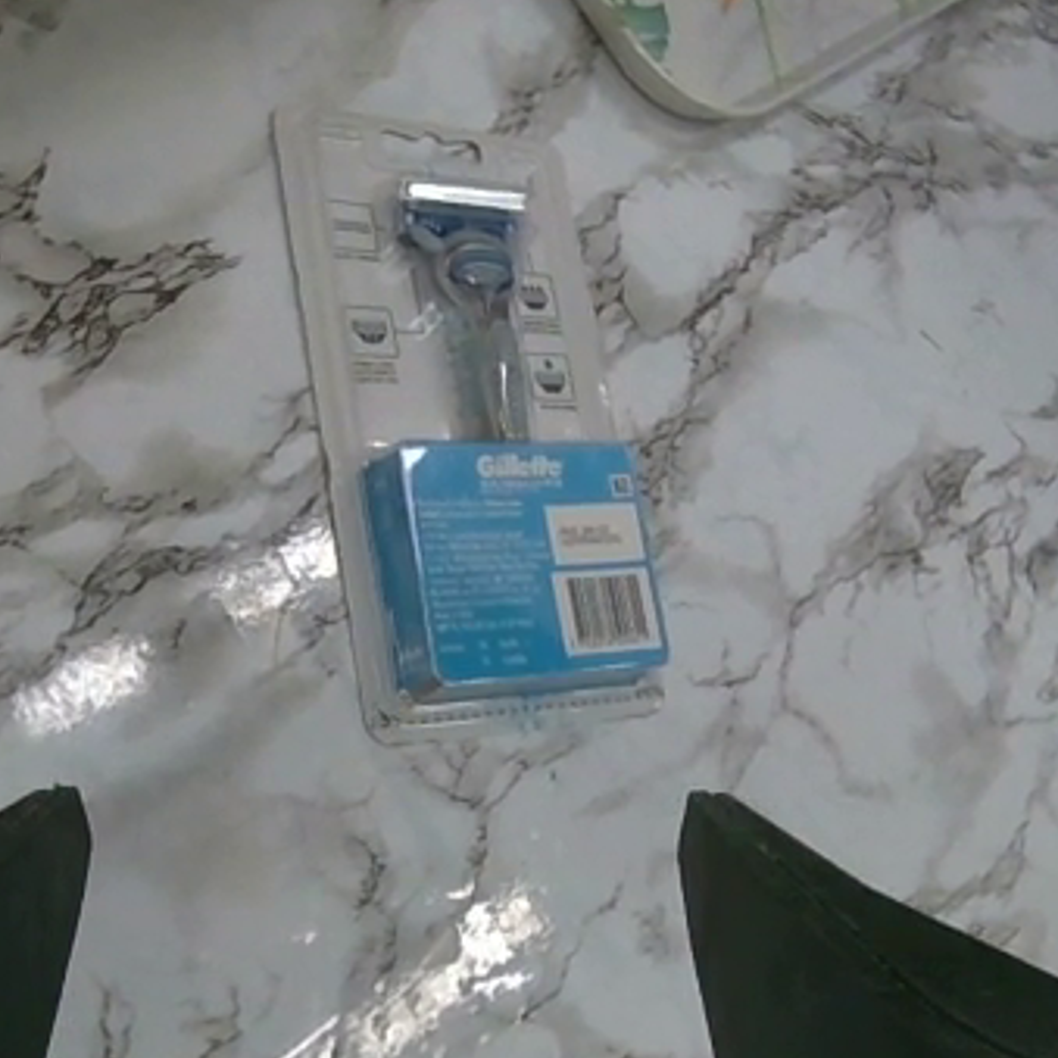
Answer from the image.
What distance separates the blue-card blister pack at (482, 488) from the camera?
Around 34.9 cm.
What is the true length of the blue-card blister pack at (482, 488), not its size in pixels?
Estimated 19.5 cm.
